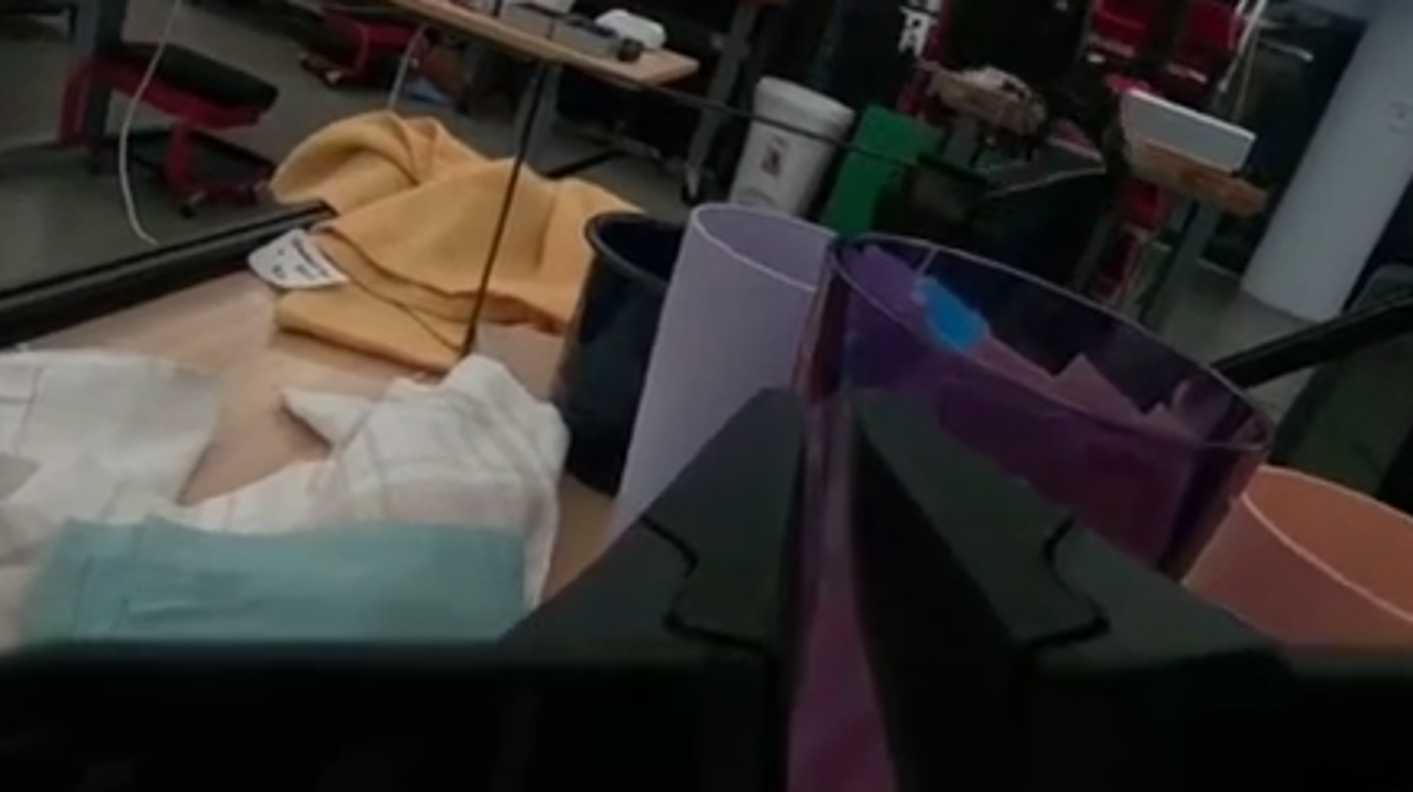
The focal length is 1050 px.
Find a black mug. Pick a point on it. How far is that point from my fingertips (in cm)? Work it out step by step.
Where the fingertips would meet: pixel (835, 448), depth ≈ 11.0 cm
Black mug: pixel (596, 389), depth ≈ 41.8 cm
Ahead = object depth - fingertip depth = 41.8 - 11.0 = 30.8 cm
Right of the fingertips ≈ -6.6 cm
Down from the fingertips ≈ 3.0 cm
Total distance = √(ahead² + right² + down²) = √(30.8² + (-6.6)² + 3.0²) = 31.6 cm
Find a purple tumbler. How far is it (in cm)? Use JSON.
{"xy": [1152, 460], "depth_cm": 18.0}
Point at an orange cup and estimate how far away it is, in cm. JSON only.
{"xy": [1317, 583], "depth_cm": 22.3}
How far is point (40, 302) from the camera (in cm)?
46.8
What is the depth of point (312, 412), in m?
0.47
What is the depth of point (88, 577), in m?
0.27
